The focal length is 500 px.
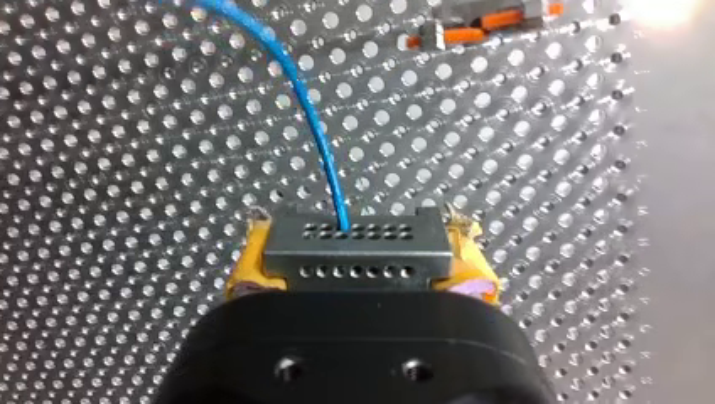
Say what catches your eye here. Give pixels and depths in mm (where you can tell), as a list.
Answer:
- connector [354,248]: 115 mm
- bench [127,209]: 368 mm
- blue cable [316,127]

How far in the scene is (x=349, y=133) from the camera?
0.317 m

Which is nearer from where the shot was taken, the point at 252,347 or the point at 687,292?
the point at 252,347

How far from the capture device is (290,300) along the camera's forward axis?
8.7 centimetres

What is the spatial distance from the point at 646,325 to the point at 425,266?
0.911 ft

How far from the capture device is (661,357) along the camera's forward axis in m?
0.330

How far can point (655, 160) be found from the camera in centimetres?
28.9

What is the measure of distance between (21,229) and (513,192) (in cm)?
36.7

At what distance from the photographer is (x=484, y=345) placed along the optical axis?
7.7cm

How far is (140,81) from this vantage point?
333 millimetres

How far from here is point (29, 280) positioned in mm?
410

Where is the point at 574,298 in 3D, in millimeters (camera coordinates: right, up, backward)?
(141, -59, -327)

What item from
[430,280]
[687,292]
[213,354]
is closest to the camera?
[213,354]

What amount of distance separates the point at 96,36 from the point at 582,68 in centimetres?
29.8

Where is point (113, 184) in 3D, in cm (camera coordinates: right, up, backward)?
(-17.3, 1.6, -36.3)

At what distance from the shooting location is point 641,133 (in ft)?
0.936

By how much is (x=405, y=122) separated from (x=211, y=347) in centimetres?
24.7

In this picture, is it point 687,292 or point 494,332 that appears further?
point 687,292
